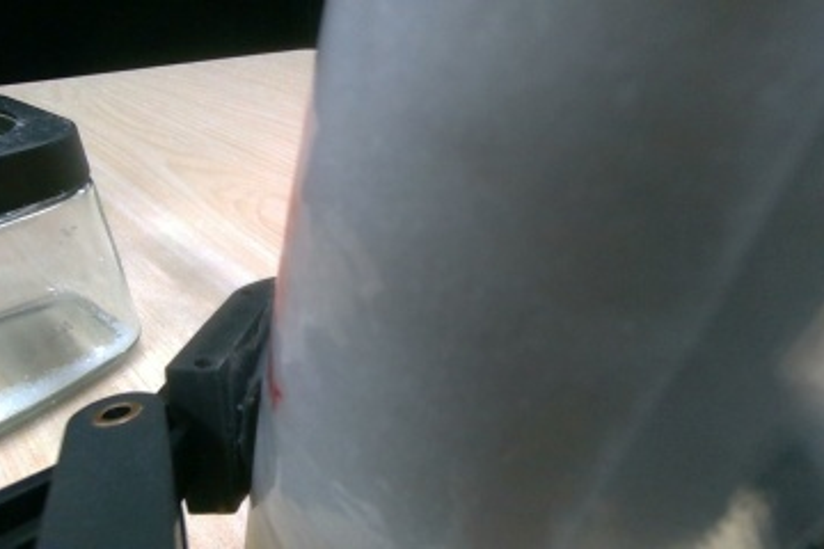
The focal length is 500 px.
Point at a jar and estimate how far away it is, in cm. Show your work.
Position in the image: (26, 321)
Edges: (26, 106), (26, 412)
Apparent size = 412 − 106 = 306 px
True size ≈ 9.5 cm
Distance = focal length × true size ÷ apparent size = 500 × 9.5 ÷ 306 = 15.5 cm
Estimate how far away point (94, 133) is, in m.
0.380
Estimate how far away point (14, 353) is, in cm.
14.8
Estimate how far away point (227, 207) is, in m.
0.286
